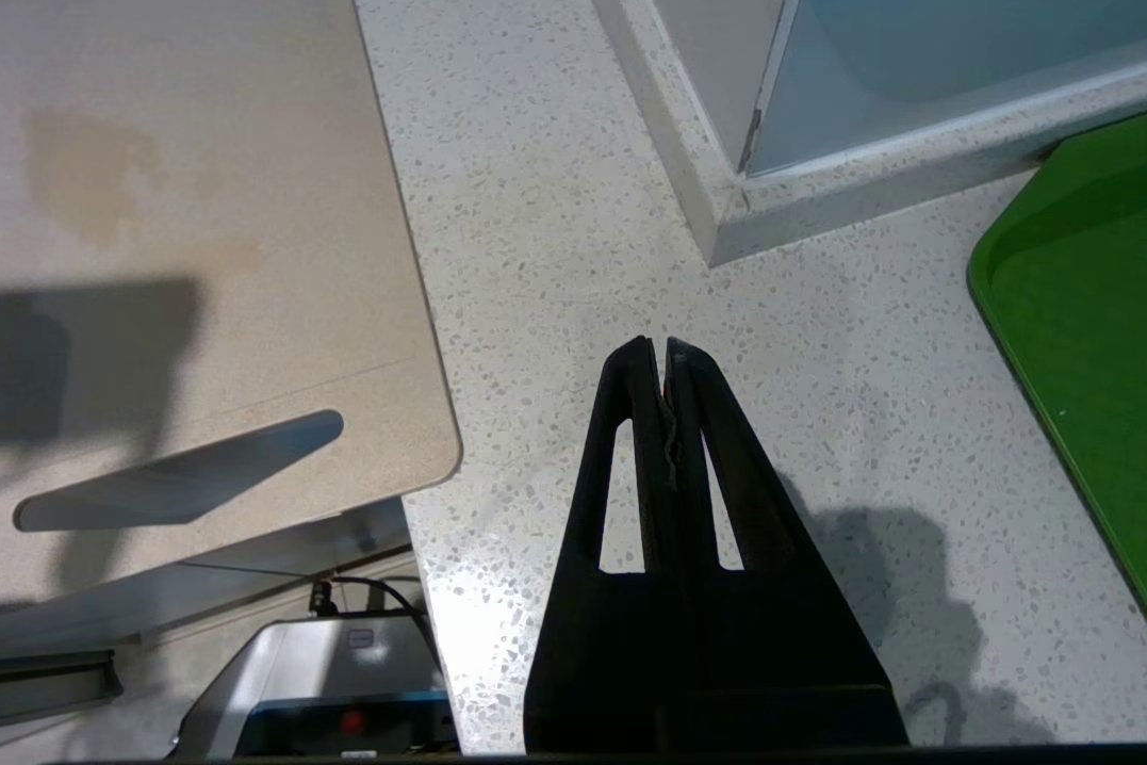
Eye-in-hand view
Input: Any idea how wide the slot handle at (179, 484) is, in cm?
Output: 3.3 centimeters
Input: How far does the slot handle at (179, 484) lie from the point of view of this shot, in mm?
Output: 319 millimeters
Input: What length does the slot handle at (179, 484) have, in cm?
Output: 13.9 centimeters
